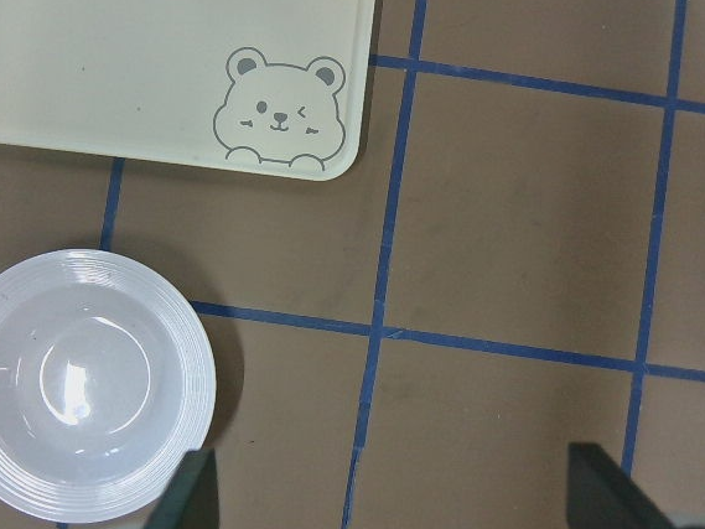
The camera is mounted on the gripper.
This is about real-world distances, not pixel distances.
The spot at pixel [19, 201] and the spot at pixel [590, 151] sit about 0.506 metres from each other.
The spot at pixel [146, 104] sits 0.499 metres from the camera.
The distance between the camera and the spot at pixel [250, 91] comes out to 0.502 metres.
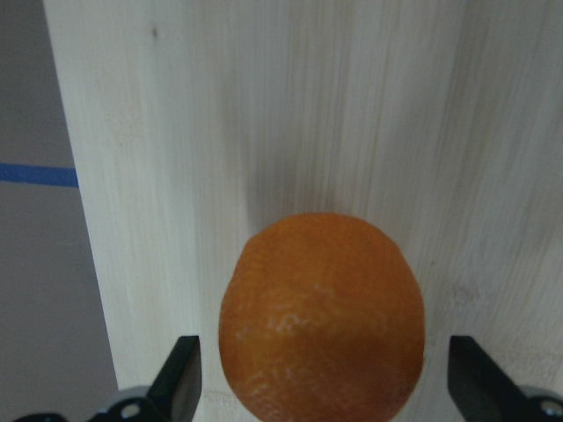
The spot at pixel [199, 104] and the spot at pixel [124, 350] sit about 0.146 metres from each other.
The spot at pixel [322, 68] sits 0.144 metres from the camera.
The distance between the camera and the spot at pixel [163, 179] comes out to 0.173 metres.
